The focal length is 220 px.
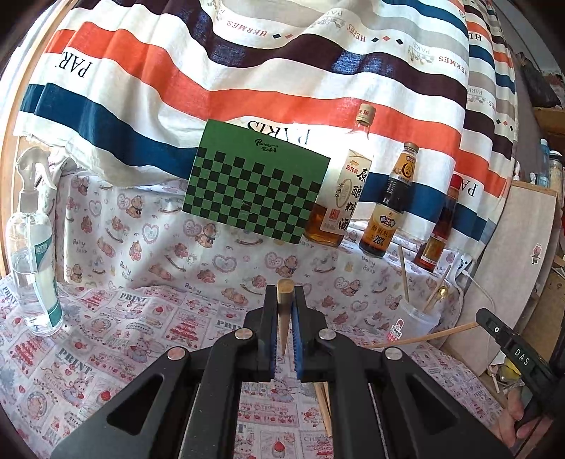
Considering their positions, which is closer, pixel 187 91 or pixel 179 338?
pixel 179 338

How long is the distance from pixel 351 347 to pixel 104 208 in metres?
0.391

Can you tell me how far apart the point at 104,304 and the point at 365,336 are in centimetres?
47.2

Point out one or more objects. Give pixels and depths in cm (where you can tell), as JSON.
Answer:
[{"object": "green checkered box", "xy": [254, 184], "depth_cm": 27.3}, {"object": "clear plastic cup", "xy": [413, 321]}, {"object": "spray bottle", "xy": [34, 247]}, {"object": "wooden chopstick", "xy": [284, 307]}]

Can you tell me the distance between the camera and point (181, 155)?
31.3 centimetres

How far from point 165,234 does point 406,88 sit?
1.731 feet

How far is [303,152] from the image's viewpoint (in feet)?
0.869

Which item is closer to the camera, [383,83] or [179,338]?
[179,338]

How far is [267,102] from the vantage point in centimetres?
32.1

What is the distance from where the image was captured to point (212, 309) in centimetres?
32.0

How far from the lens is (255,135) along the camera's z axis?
9.88 inches

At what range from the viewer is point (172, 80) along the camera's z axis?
25.3 centimetres

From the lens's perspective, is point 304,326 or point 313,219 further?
point 313,219

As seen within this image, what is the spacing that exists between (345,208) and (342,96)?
8.44 inches

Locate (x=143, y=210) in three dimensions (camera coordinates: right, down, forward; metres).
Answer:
(-0.212, -0.040, 0.285)

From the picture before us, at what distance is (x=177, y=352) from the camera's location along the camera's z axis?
6.2 centimetres

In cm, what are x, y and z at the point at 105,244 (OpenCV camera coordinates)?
(-31.1, 1.5, 29.1)

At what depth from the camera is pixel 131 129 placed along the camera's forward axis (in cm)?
25.4
